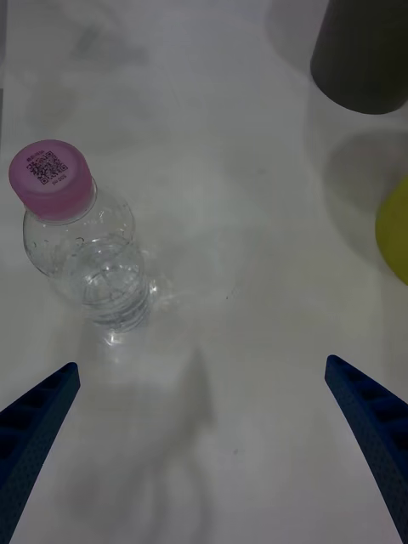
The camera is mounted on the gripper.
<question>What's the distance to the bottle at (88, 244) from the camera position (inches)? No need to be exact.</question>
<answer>around 7 in</answer>
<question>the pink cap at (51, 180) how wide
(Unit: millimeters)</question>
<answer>around 31 mm</answer>
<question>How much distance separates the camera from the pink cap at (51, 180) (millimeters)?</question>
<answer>around 137 mm</answer>
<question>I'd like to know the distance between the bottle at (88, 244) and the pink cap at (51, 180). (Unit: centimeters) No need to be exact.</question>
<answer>around 4 cm</answer>
